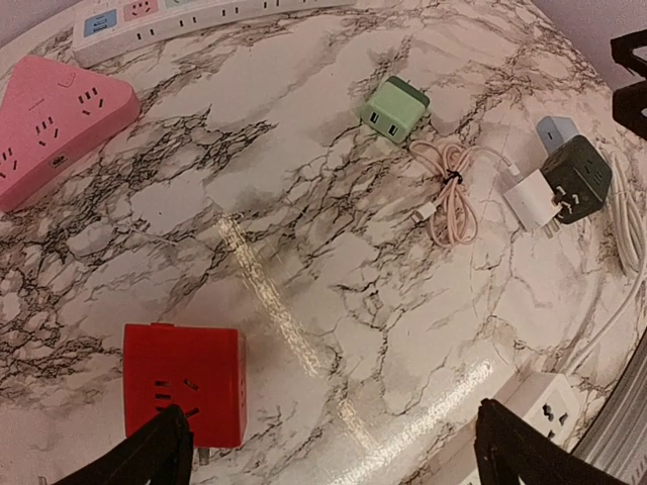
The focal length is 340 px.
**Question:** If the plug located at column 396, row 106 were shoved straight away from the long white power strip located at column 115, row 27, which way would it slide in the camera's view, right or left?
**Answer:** right

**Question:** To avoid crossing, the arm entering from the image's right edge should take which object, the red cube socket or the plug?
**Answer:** the plug

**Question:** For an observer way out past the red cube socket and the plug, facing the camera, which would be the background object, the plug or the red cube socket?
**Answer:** the red cube socket

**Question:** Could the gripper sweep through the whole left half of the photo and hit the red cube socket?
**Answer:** yes

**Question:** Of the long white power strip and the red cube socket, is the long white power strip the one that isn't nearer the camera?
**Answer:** yes

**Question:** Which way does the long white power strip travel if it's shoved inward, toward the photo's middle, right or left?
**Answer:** right

